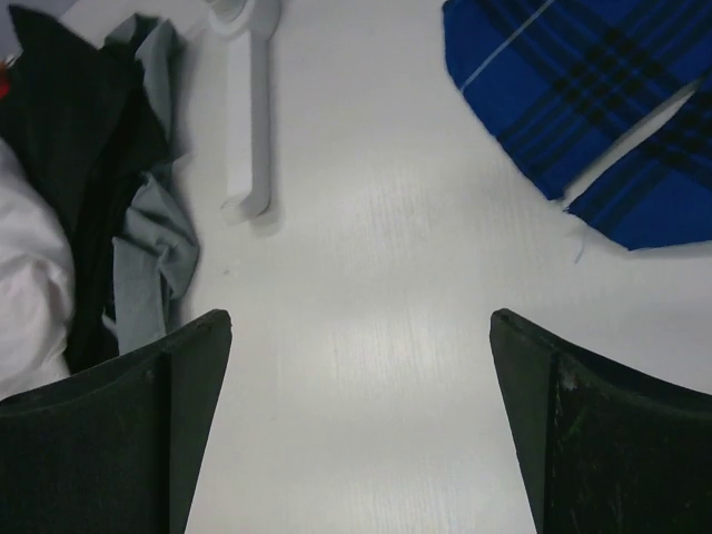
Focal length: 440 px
What's the camera's distance to the spot at pixel column 162, row 167, in centimetres? Round it. Format: JSON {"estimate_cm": 41}
Please tell me the depth of the spot at pixel column 492, row 116 as seen from the camera. Use centimetres. Round it. Format: JSON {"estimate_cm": 25}
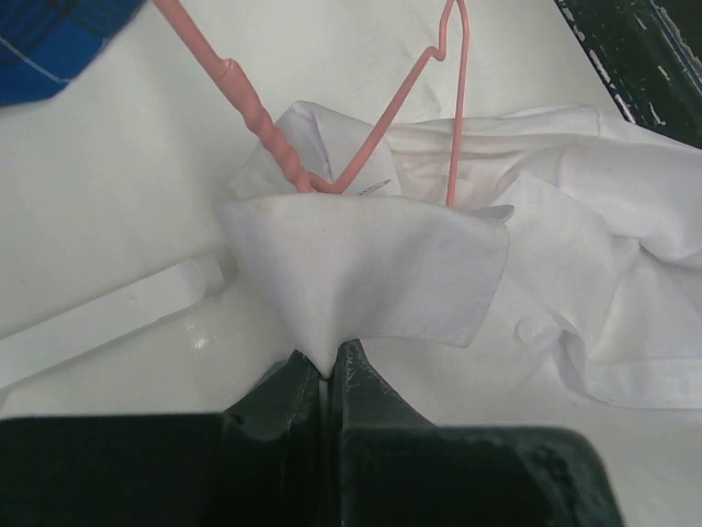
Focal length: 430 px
What's the camera's distance to the spot at pixel column 306, row 257, in centimetres? Round it. Format: JSON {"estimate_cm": 11}
Please tell me the depth of the spot at pixel column 184, row 237 as seen from the camera. Use centimetres. Round it. Format: JSON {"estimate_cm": 30}
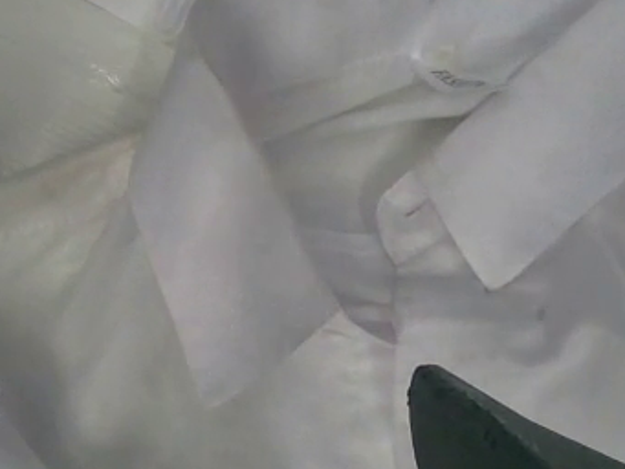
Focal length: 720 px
What's the camera's distance to the spot at pixel column 220, row 411, in centimetres? Round it. Format: JSON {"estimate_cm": 22}
Please tell me the depth of the spot at pixel column 352, row 413 as seen from the camera. Use centimetres. Round it. Format: JSON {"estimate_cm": 23}
